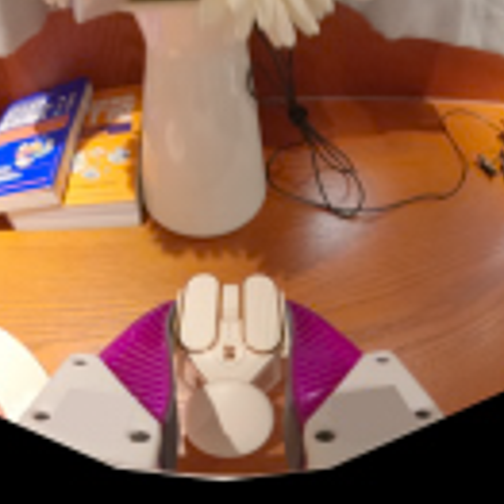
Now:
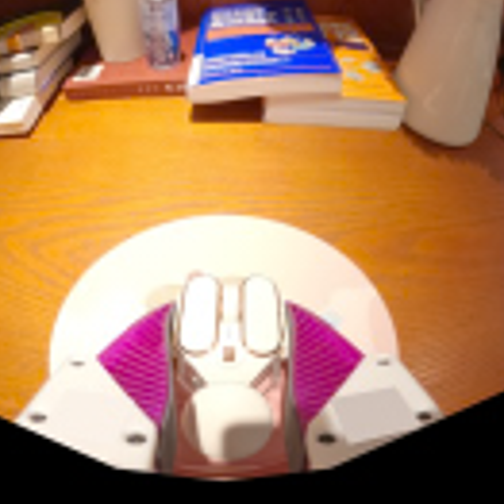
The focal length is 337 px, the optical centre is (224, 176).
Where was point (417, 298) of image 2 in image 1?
hidden
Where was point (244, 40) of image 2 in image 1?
[6, 149]
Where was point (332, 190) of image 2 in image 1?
[50, 299]
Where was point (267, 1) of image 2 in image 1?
[53, 89]
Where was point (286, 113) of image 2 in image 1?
[30, 222]
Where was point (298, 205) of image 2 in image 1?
[20, 314]
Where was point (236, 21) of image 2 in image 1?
[17, 121]
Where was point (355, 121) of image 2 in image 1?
[91, 222]
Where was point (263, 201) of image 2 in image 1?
out of view
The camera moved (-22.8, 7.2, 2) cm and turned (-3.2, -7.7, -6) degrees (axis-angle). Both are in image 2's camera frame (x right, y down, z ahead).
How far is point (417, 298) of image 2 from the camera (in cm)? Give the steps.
In image 1: hidden, so can't triangulate
Estimated depth ≈ 20.5 cm
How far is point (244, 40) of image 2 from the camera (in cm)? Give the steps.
In image 1: (6, 149)
Lens distortion: too large to triangulate
Estimated depth ≈ 35.1 cm
